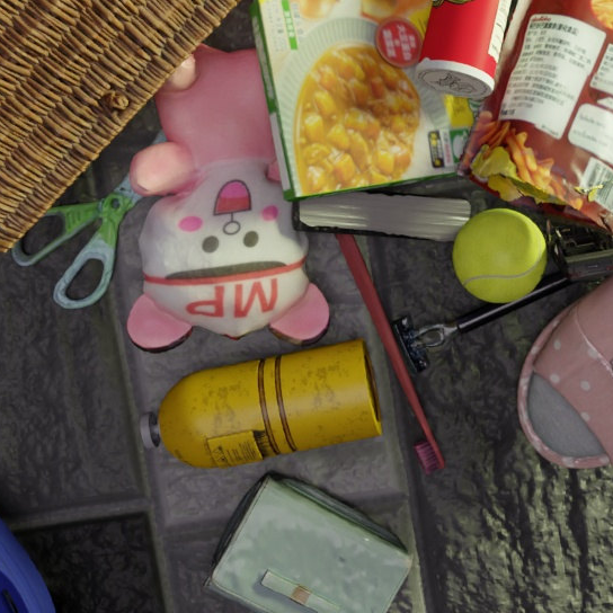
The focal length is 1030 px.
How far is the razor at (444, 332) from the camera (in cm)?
74.1
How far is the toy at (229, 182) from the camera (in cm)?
70.7
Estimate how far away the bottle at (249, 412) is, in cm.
72.8
